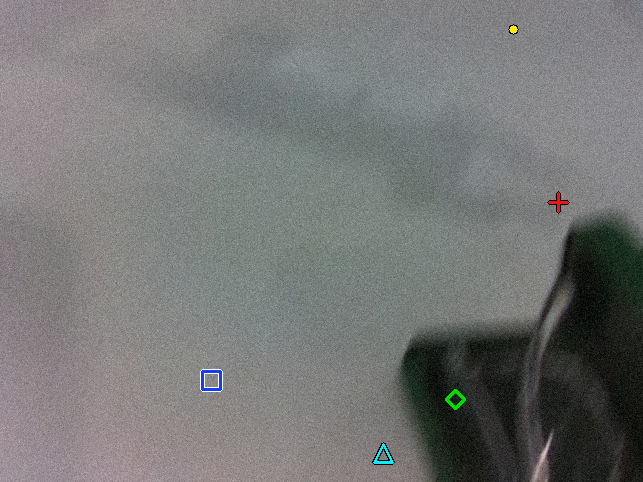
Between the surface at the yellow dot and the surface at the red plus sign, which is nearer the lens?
The surface at the red plus sign sits closer.
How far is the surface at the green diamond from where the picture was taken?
It's 21.8 cm away.
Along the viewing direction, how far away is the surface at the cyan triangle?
21.6 cm from the camera.
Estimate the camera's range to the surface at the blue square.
The surface at the blue square sits about 22.7 cm away.
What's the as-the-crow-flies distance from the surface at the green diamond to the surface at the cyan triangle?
They're about 3.2 cm apart.
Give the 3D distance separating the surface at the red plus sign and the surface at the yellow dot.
Estimated: 23.0 cm.
